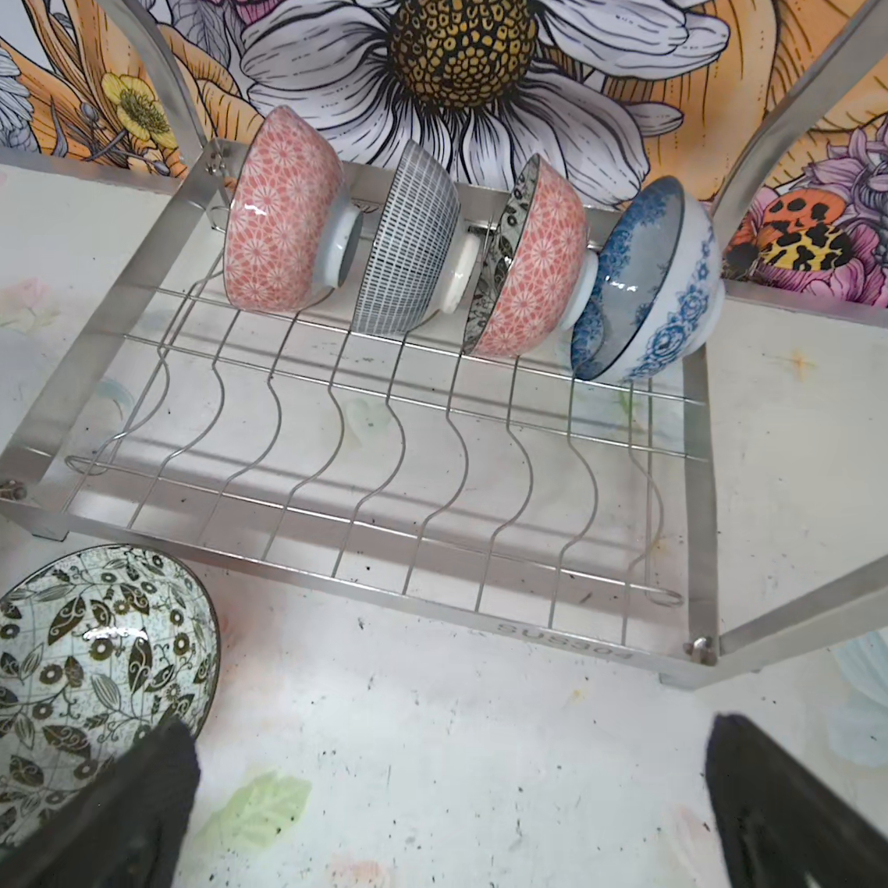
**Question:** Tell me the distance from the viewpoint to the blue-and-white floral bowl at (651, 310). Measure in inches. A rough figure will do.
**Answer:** Around 11 in.

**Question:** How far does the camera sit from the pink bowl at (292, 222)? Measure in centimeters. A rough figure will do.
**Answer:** I'd say 29 cm.

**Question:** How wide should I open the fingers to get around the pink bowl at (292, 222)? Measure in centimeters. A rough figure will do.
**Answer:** It's about 7 cm across.

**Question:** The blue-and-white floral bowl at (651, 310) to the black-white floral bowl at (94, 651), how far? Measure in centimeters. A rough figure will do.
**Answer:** Just about 34 cm.

